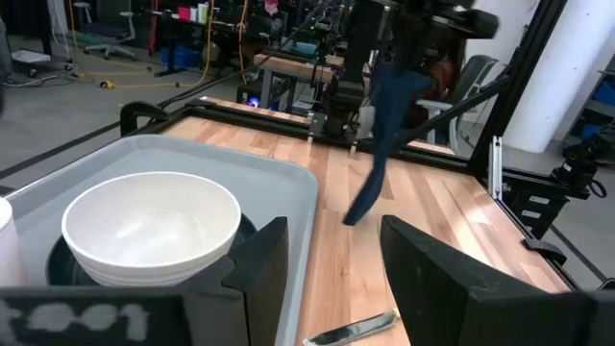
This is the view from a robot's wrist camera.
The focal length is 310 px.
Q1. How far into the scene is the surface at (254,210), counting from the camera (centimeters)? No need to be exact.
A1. ~46 cm.

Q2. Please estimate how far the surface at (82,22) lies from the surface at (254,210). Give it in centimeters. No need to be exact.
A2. ~552 cm.

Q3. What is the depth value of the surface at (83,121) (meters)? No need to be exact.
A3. ~2.60 m.

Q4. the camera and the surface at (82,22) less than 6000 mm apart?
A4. Yes.

